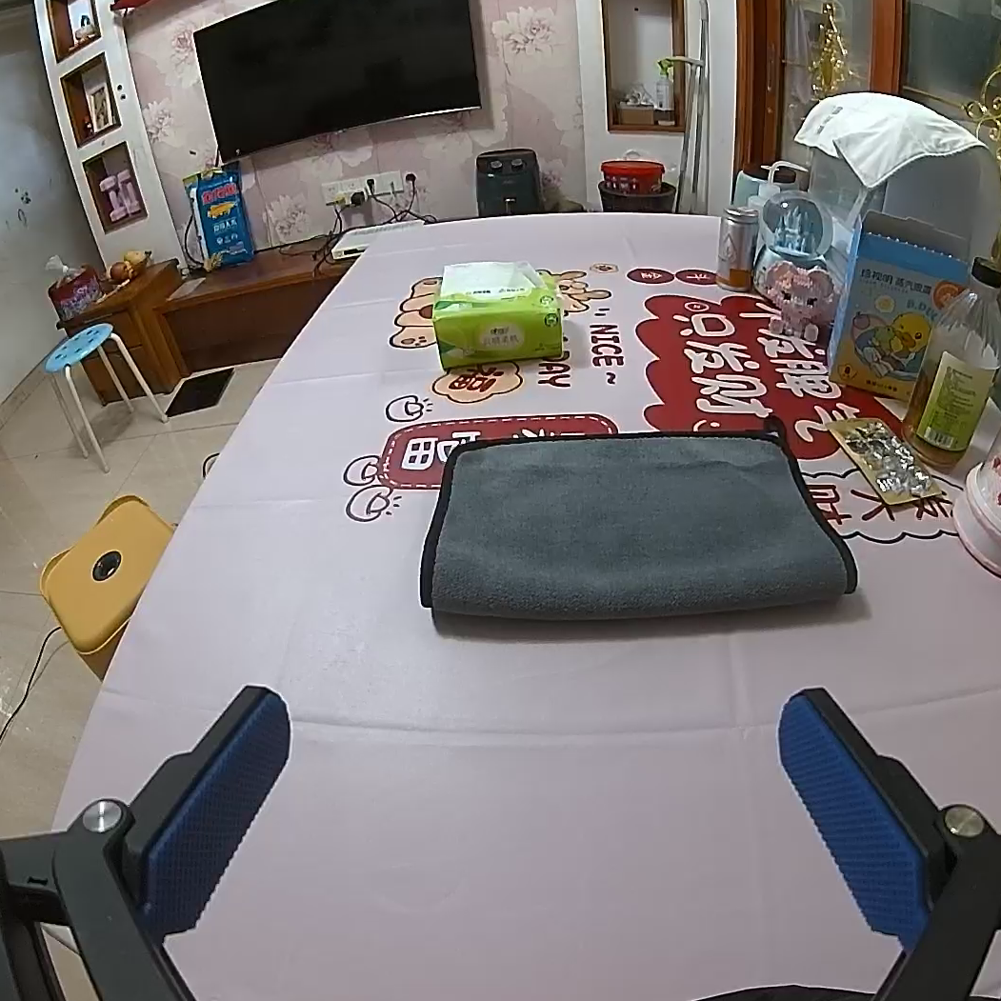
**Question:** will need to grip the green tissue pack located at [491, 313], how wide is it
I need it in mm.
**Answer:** 133

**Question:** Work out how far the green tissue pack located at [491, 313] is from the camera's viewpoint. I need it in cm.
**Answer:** 57

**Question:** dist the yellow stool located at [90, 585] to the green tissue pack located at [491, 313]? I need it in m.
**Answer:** 0.86

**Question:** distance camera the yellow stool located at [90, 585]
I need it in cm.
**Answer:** 84

